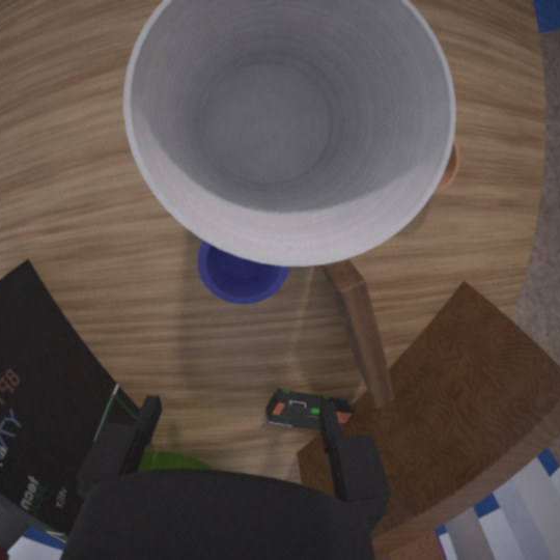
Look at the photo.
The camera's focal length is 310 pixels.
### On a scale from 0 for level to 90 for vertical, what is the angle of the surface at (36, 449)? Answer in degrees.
90

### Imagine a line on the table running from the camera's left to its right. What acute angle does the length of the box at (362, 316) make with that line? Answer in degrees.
68

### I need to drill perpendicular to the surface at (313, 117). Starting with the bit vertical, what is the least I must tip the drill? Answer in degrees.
0

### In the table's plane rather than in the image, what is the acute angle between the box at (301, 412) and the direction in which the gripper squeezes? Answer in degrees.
19

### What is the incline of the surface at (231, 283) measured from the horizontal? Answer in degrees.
87

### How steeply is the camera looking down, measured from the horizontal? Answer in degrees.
63

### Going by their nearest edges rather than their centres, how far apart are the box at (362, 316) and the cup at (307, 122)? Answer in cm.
3.7

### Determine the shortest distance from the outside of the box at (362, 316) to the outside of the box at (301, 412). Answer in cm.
3.3

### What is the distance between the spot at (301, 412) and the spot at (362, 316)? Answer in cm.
9.4

